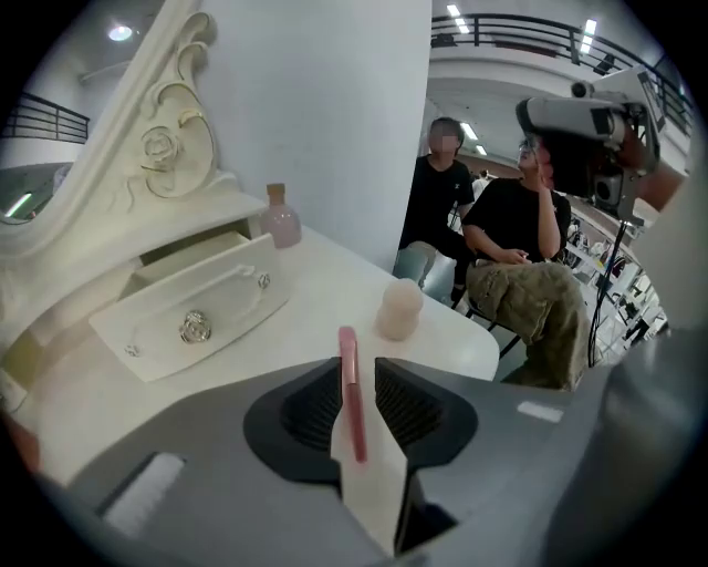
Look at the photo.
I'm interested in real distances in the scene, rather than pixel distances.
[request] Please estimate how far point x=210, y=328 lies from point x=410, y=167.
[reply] 81 cm
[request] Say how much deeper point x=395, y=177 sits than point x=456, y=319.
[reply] 40 cm
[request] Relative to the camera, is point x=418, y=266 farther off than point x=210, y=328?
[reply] Yes
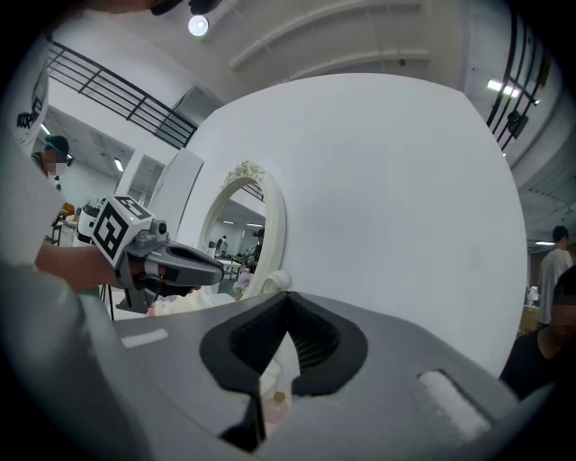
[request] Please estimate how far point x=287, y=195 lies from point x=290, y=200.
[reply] 2 cm
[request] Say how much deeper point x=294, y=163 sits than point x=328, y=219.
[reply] 12 cm
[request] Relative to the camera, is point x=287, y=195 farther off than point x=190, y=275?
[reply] Yes
